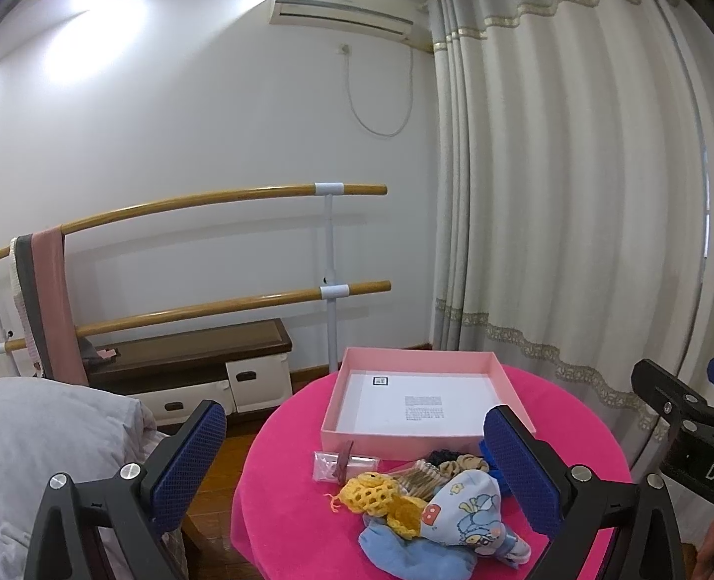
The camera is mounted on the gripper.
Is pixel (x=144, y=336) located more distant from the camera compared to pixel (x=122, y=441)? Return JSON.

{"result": true}

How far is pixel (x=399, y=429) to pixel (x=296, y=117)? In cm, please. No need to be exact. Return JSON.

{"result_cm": 171}

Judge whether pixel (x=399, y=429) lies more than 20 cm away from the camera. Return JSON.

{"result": true}

